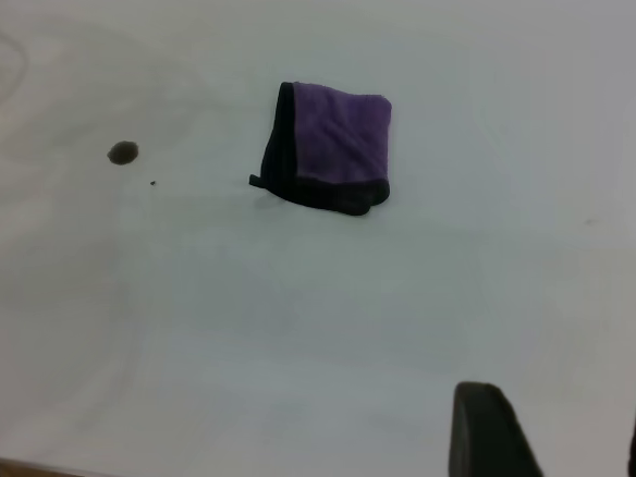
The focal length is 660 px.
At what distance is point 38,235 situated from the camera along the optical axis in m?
0.547

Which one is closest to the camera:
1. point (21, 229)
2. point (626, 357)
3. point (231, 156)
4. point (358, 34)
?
point (626, 357)

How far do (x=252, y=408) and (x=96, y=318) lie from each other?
142 mm

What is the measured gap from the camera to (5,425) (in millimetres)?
465

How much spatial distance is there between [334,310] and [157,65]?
313 mm

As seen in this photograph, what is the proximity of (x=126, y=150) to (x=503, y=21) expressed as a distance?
40.2cm

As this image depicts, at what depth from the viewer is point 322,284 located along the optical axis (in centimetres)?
52.8

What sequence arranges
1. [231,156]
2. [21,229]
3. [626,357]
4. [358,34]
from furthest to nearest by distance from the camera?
1. [358,34]
2. [231,156]
3. [21,229]
4. [626,357]

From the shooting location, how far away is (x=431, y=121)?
621 mm

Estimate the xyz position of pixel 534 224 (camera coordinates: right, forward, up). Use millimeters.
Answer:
(181, 562, 11)

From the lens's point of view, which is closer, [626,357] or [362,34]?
[626,357]

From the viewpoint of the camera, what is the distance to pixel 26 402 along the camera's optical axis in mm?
474

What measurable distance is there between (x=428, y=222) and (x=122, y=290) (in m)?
0.257

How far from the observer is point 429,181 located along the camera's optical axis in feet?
1.918

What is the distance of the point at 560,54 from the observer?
66.9cm

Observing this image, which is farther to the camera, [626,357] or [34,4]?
[34,4]

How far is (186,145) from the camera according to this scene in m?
0.600

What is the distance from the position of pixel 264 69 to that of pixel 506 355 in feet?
1.162

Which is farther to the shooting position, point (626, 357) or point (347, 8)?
point (347, 8)

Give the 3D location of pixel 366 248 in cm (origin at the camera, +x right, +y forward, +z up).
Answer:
(4.0, 54.7, -0.9)

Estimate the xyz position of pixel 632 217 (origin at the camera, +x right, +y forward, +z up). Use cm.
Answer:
(26.4, 56.9, 1.8)

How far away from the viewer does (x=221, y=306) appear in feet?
1.693

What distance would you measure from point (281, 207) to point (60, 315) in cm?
19.7
